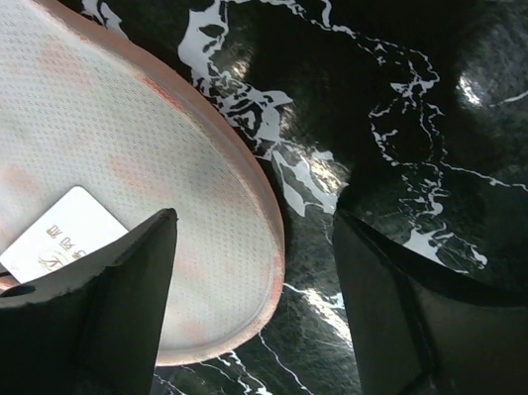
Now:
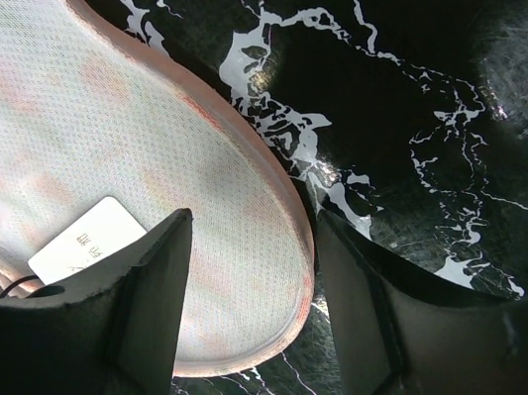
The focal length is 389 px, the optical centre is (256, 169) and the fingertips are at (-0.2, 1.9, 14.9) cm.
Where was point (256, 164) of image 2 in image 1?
[219, 144]
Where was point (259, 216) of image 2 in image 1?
[227, 197]
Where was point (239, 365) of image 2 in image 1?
[217, 350]
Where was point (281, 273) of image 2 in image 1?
[253, 255]
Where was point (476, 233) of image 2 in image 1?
[439, 204]
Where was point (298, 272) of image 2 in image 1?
[269, 253]
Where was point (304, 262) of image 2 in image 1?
[273, 242]
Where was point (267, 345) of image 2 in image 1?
[243, 328]
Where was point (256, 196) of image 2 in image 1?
[222, 177]
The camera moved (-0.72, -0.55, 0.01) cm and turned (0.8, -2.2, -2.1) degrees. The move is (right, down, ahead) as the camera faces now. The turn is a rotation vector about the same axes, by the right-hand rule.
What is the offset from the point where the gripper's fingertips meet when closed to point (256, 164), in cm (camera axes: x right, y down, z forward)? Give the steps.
Match in image 1: (219, 144)
Lens distortion: small
Without the rotation = (219, 144) rotated by (-0.8, 2.2, 2.1) degrees = (235, 148)
Shift in x = 235 - 256 = -21 px
Pixels from centre = 235 - 256 = -21 px
Depth = (focal length · move right - pixels from centre · move ahead) / shift = (389 · (-0.72) - (-21) · 0.01) / (-21) = (-280.08 - (-0.21)) / (-21) = -279.87 / (-21) = 13.3 cm
Right of the camera = (x - centre x) · depth / focal length = (256 - 256) · 13.3 / 389 = 0.0 cm
Down from the camera = (y - centre y) · depth / focal length = (164 - 169) · 13.3 / 389 = -0.2 cm
From the fingertips = (right, down, depth) - fingertips = (0.0, -0.2, 13.3) - (-0.2, 1.9, 14.9) = (0.2, -2.1, -1.6) cm
Between the fingers? no
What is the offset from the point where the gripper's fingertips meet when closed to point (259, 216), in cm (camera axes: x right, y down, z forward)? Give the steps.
Match in image 1: (227, 197)
Lens distortion: small
Without the rotation = (227, 197) rotated by (-0.8, 2.2, 2.1) degrees = (241, 202)
Shift in x = 241 - 259 = -18 px
Pixels from centre = 241 - 256 = -15 px
Depth = (focal length · move right - pixels from centre · move ahead) / shift = (389 · (-0.72) - (-15) · 0.01) / (-18) = (-280.08 - (-0.15)) / (-18) = -279.93 / (-18) = 15.6 cm
Right of the camera = (x - centre x) · depth / focal length = (259 - 256) · 15.6 / 389 = 0.1 cm
Down from the camera = (y - centre y) · depth / focal length = (216 - 169) · 15.6 / 389 = 1.9 cm
From the fingertips = (right, down, depth) - fingertips = (0.1, 1.9, 15.6) - (-0.2, 1.9, 14.9) = (0.3, 0.0, 0.7) cm
Between the fingers? yes
